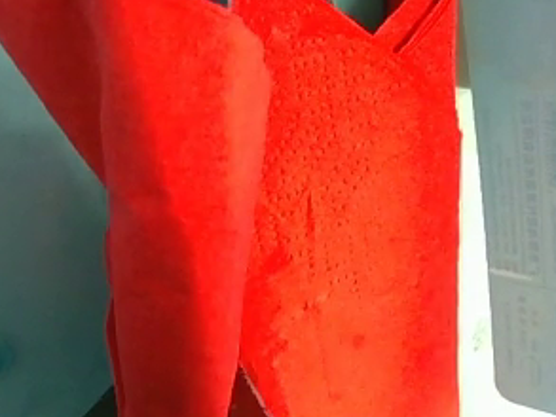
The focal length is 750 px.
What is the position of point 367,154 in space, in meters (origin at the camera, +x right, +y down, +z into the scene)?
(0.015, -0.009, 0.135)

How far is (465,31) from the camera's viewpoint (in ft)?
0.516

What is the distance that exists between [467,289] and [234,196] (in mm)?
148

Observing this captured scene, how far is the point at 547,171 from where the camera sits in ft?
0.517

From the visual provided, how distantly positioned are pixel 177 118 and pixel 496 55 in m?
0.096

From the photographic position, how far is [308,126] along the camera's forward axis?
0.416 ft

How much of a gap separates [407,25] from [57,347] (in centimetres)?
8.5

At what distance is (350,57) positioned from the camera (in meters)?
0.128

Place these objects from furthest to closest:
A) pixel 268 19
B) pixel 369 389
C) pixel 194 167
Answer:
pixel 369 389 → pixel 268 19 → pixel 194 167

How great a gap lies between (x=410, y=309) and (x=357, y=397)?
0.068ft

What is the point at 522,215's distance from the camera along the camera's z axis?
0.542 ft

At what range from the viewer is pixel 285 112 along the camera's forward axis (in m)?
0.124

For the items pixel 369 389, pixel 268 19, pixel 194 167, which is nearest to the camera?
pixel 194 167

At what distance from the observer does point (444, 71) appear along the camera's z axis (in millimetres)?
141

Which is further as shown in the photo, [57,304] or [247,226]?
[57,304]

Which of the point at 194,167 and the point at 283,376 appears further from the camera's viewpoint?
the point at 283,376

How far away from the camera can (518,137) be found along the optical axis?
159 millimetres

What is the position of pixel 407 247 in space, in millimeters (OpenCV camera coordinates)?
(25, 8, 147)

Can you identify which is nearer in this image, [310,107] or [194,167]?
[194,167]

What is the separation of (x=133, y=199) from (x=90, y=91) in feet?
0.055

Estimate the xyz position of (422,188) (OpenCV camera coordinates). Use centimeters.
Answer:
(2.7, -0.3, 14.5)

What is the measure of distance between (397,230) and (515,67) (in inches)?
1.58

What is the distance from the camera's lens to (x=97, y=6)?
77 mm
